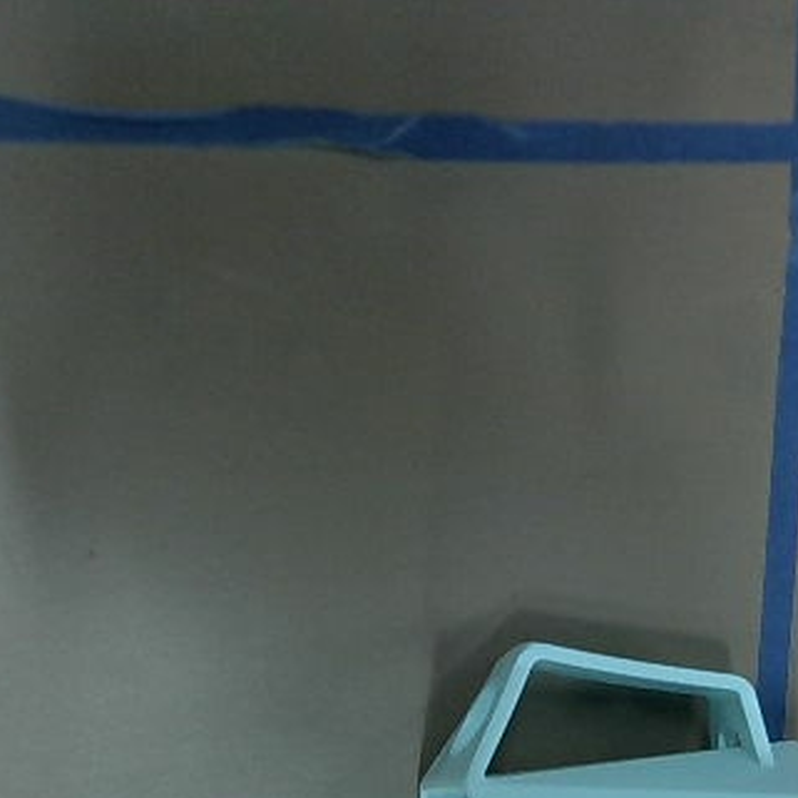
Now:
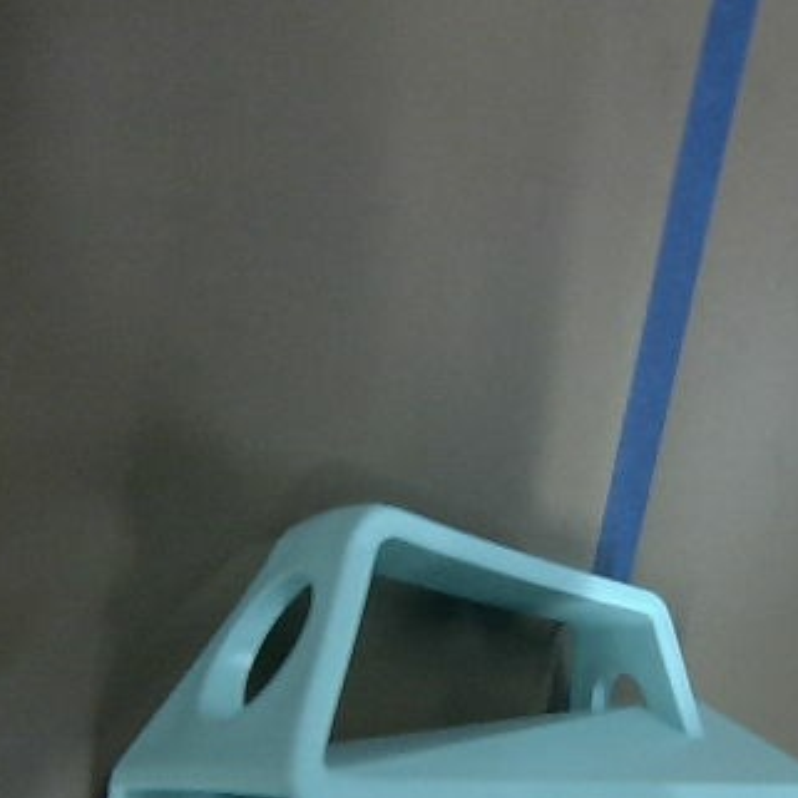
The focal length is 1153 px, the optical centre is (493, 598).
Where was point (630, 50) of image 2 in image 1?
[729, 368]
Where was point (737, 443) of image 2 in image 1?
out of view
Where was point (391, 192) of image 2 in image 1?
[595, 466]
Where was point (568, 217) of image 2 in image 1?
[704, 460]
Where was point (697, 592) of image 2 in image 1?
out of view
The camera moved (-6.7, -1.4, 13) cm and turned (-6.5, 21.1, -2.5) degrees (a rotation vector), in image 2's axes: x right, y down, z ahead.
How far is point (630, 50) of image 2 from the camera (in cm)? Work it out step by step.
Same point in image 1: (729, 368)
Lens distortion: small
With the camera's turn undone = (729, 368) rotated by (6.5, -21.1, 2.5) degrees = (313, 231)
Parallax in x = 313 - 630 = -317 px
Pixels from centre = 313 - 493 = -180 px
Depth = (focal length * move right - pixels from centre * move ahead) / parallax = (1153 * (-6.7) - (-180) * 13) / (-317) = (-7725.1 - (-2340)) / (-317) = -5385.1 / (-317) = 17.0 cm
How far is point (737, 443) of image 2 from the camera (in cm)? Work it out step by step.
Same point in image 1: out of view, so can't triangulate
Depth: about 22.1 cm
